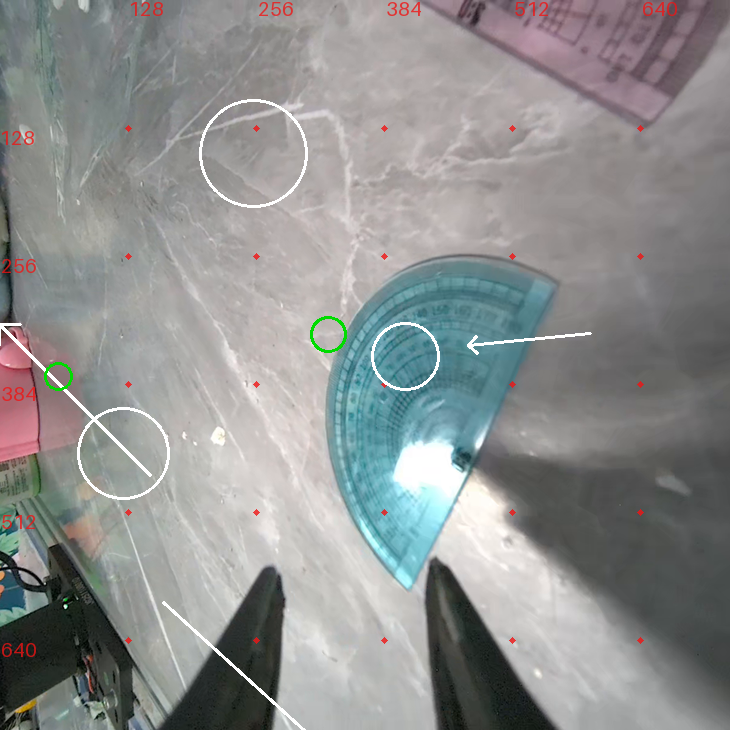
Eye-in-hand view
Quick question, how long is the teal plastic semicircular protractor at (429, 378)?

0.092 m

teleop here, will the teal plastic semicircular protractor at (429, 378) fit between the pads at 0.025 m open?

No

